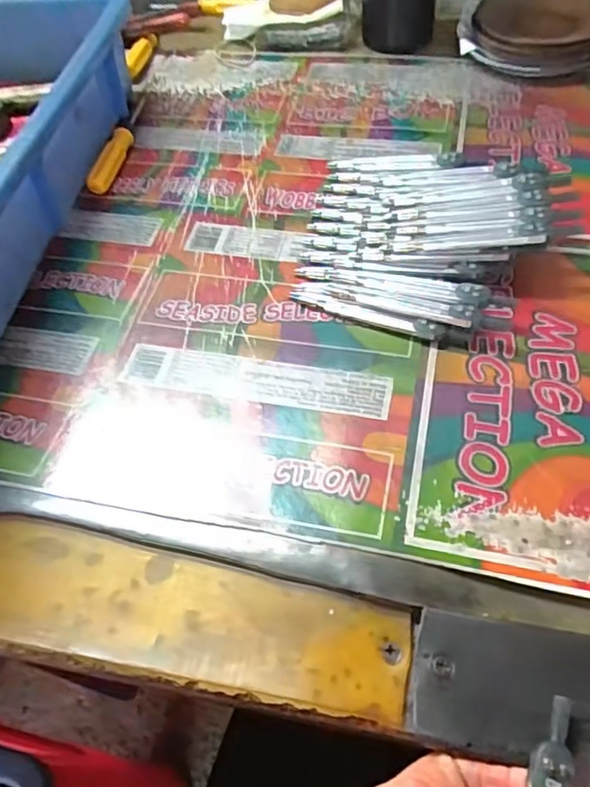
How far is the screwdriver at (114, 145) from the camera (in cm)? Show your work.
Edge pixels: (137, 108), (90, 194)
True size across the view: about 7.8 cm
Size in the image = sqrt((137 - 90)^2 + (194 - 108)^2) = 98 px
Focal length: about 610 px
Depth = focal length * true size / size in the image = 610 * 7.8 / 98 = 48.6 cm
